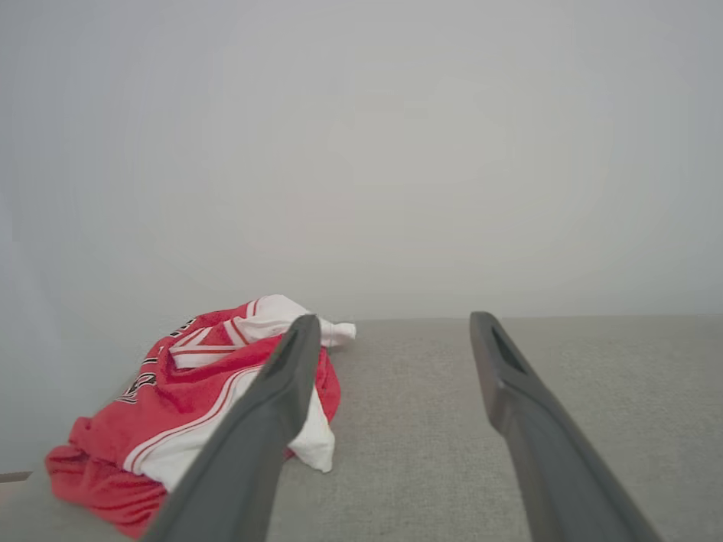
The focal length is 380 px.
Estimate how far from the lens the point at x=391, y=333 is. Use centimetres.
Approx. 46.3 centimetres.
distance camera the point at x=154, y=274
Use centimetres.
Approx. 66.0 centimetres.
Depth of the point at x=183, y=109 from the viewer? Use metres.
Approx. 0.556 metres.
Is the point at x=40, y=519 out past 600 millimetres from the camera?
No.
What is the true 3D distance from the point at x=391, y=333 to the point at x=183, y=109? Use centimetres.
Approx. 43.4 centimetres.
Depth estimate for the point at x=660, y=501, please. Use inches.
Approx. 8.9 inches.
